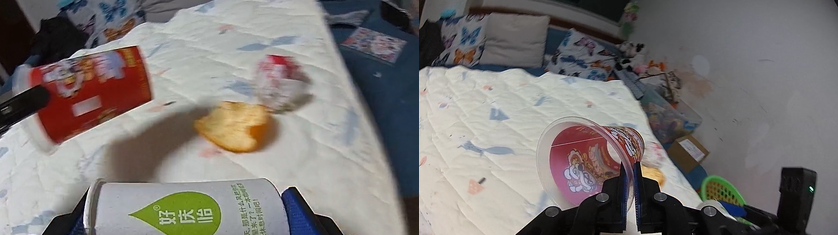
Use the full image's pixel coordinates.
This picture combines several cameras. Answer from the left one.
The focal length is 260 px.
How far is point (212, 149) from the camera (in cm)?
25.2
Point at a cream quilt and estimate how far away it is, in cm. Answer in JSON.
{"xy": [233, 26], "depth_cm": 42.9}
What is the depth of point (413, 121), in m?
0.472
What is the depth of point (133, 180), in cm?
25.8
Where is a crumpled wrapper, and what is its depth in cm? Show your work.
Pixel: (277, 83)
Opposite edges: (261, 60), (294, 105)
Size in the image = sqrt((294 - 261)^2 + (105 - 60)^2) = 56 px
True size ≈ 5.5 cm
Depth = focal length * true size / size in the image = 260 * 5.5 / 56 = 25.5 cm
